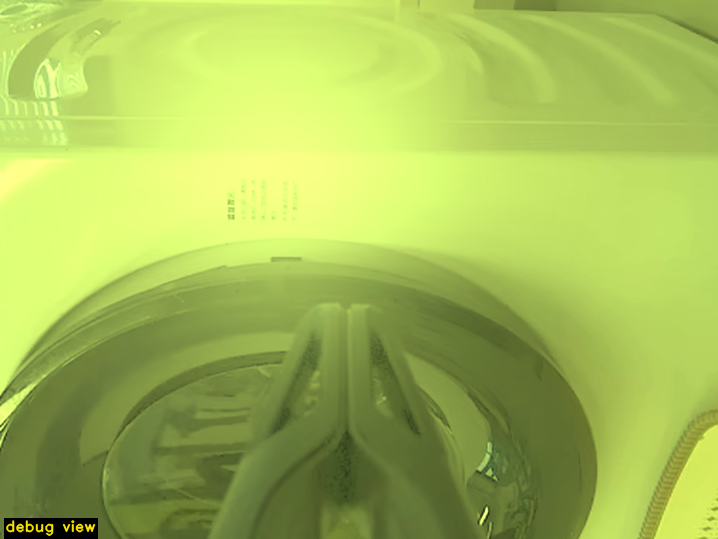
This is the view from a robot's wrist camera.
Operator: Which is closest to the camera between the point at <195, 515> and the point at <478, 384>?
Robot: the point at <478, 384>
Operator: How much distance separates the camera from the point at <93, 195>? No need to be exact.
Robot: 402 millimetres
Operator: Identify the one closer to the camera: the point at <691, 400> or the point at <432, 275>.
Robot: the point at <432, 275>
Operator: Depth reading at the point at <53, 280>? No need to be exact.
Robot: 432 millimetres
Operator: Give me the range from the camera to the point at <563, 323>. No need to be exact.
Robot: 486 millimetres
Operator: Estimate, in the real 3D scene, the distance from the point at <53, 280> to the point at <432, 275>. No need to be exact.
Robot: 239 millimetres
